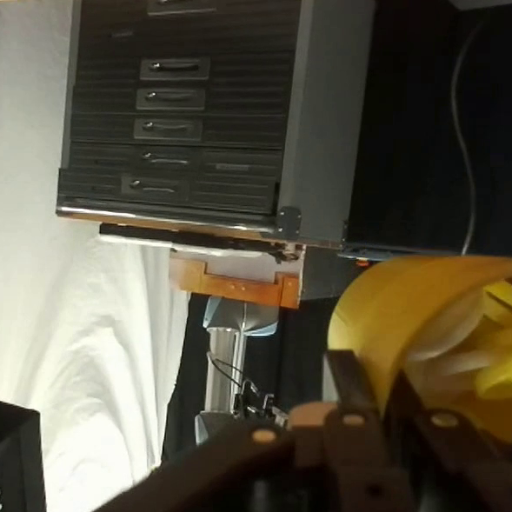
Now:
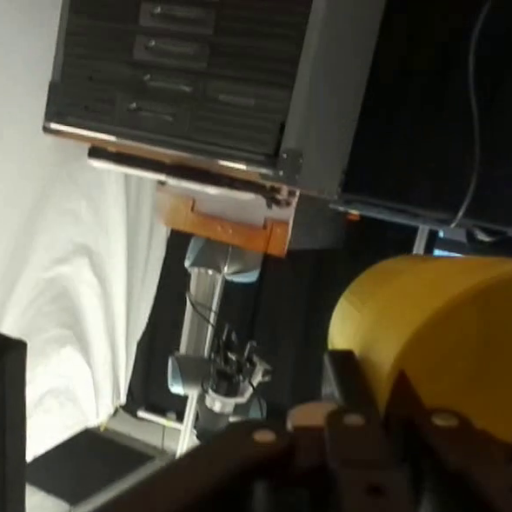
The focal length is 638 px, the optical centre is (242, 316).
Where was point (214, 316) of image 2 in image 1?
[236, 373]
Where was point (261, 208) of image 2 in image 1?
[270, 264]
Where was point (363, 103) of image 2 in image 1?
[357, 155]
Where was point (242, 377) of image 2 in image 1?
hidden
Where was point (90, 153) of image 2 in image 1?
[101, 230]
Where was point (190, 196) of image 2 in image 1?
[201, 259]
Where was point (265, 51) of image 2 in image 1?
[253, 119]
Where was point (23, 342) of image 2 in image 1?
[36, 412]
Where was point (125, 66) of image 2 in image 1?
[126, 146]
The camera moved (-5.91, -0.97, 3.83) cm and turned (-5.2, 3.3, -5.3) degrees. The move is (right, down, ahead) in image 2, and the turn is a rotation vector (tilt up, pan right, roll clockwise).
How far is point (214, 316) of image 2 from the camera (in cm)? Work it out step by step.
In image 1: (236, 373)
Lens distortion: small
With the camera's turn undone = (236, 373) rotated by (5.2, -3.3, 5.3) degrees = (197, 313)
Disparity in x = 197 - 214 = -17 px
Pixels from centre = 197 - 242 = -45 px
Depth = (focal length * move right - pixels from centre * move ahead) / disparity = (638 * (-5.91) - (-45) * 3.83) / (-17) = (-3770.58 - (-172.35)) / (-17) = -3598.23 / (-17) = 211.7 cm
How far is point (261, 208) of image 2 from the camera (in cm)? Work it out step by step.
In image 1: (270, 264)
Lens distortion: small
With the camera's turn undone = (270, 264) rotated by (5.2, -3.3, 5.3) degrees = (241, 206)
Disparity in x = 241 - 261 = -20 px
Pixels from centre = 241 - 242 = -1 px
Depth = (focal length * move right - pixels from centre * move ahead) / disparity = (638 * (-5.91) - (-1) * 3.83) / (-20) = (-3770.58 - (-3.83)) / (-20) = -3766.75 / (-20) = 188.3 cm
